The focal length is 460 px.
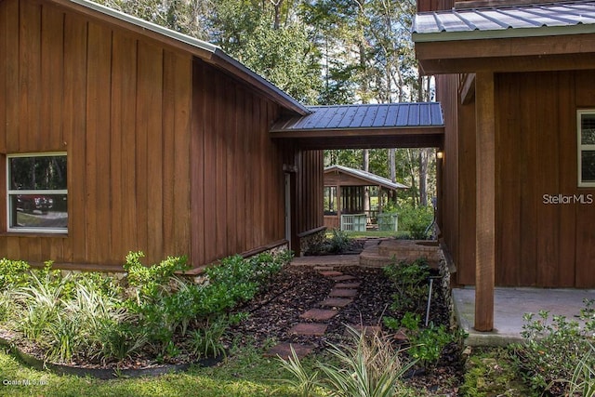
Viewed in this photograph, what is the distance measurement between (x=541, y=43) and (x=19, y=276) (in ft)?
20.7

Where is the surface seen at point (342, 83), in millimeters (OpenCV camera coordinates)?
(2651, -6777, 26750)

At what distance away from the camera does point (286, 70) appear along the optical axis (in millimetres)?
18562

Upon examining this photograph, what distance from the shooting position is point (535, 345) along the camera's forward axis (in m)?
3.05

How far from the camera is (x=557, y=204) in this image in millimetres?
4965

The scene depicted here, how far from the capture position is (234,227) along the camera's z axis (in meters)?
6.98

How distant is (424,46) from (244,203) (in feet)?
15.4

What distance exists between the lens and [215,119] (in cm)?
636

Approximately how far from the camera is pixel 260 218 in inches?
321

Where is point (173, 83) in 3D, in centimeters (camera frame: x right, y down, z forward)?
(-157, -146, 575)

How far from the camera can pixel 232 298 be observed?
4824mm

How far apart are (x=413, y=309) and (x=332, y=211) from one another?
56.8 feet

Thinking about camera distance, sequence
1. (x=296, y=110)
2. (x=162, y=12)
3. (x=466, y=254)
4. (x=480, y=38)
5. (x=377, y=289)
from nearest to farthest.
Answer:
(x=480, y=38), (x=466, y=254), (x=377, y=289), (x=296, y=110), (x=162, y=12)

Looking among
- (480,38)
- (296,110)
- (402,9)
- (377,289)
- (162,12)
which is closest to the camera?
(480,38)

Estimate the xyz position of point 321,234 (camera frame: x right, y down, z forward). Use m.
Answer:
(0.68, 1.04, 13.09)

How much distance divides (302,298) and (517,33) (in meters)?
4.30

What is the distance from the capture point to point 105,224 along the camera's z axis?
607 cm

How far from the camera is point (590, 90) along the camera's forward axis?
489 centimetres

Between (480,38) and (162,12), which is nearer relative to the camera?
(480,38)

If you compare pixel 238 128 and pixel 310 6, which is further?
pixel 310 6

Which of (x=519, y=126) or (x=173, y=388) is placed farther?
(x=519, y=126)

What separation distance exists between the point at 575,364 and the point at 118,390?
3214 millimetres

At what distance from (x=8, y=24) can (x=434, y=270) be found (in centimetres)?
757
